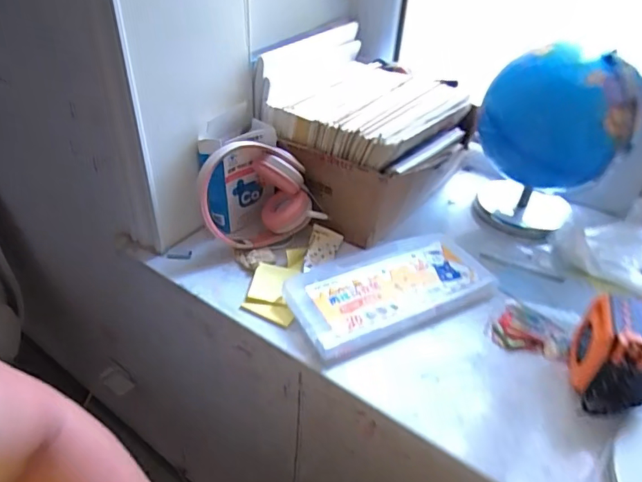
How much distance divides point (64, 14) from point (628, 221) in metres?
0.948

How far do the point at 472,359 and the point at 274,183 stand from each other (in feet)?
1.217

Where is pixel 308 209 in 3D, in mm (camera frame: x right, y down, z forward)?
(-22, -49, 755)

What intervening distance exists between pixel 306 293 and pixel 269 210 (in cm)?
18.2

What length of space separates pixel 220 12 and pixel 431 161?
1.450ft

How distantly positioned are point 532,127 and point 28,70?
86.2cm

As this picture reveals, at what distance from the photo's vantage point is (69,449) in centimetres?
37.8

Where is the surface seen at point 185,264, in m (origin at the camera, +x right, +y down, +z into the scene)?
(-0.212, 0.037, 0.737)

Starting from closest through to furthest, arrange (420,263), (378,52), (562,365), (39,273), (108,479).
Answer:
(108,479) → (562,365) → (420,263) → (378,52) → (39,273)

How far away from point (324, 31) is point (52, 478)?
778 mm

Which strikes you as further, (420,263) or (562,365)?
(420,263)

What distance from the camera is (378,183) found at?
2.393ft

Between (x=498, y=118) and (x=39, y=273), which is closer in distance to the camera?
(x=498, y=118)

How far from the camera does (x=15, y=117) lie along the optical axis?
98.1cm

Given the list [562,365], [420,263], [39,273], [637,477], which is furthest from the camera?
[39,273]

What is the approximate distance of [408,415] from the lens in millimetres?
561

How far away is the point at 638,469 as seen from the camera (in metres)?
0.523

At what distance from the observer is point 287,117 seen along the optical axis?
0.755m

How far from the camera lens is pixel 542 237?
83.6 cm

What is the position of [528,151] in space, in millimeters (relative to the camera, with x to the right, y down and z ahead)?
(310, -135, 769)

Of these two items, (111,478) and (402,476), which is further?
(402,476)

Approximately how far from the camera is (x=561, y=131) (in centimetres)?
72.9

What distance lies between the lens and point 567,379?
607mm
